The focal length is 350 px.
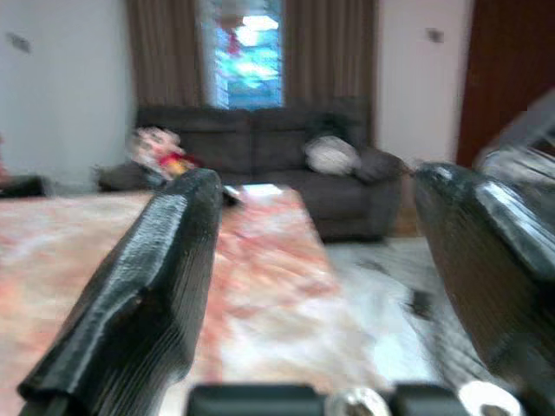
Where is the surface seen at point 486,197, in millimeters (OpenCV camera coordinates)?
(42, -2, 68)

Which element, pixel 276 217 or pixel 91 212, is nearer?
pixel 276 217

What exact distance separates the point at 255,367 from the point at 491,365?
0.269 metres

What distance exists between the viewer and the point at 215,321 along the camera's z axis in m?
0.370

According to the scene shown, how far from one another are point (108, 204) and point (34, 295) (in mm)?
445

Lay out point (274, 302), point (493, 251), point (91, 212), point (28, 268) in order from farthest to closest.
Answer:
point (91, 212) → point (28, 268) → point (274, 302) → point (493, 251)

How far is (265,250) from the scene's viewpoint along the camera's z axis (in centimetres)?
53.7

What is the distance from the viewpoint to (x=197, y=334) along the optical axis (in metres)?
0.075

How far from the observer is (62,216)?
2.607ft

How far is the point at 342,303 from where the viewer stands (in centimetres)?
39.7

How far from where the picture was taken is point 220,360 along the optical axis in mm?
317

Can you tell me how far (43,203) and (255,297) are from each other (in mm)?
728

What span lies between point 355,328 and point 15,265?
48.3 cm

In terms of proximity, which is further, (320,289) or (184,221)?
(320,289)

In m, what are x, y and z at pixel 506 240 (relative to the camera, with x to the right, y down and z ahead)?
(0.041, 0.006, 0.061)

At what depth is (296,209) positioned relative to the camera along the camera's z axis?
0.733 meters

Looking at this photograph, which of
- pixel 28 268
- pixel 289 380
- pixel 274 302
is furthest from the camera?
pixel 28 268

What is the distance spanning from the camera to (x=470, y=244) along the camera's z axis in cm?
7.1

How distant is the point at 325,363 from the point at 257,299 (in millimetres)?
122

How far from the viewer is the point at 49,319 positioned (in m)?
0.382

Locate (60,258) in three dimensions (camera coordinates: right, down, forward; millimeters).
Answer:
(-320, 79, 525)

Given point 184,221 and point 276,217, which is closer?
point 184,221
